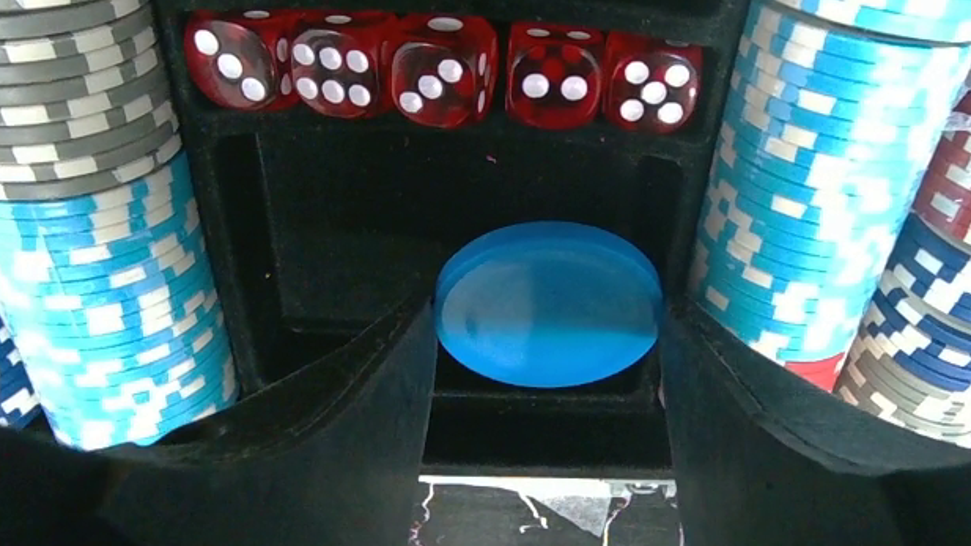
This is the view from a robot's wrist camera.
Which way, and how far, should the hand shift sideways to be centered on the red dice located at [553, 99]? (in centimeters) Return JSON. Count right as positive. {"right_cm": 0.7}
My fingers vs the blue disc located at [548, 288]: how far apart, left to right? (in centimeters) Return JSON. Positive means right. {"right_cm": 0.6}
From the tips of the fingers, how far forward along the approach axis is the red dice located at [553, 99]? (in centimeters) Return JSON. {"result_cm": 1.7}
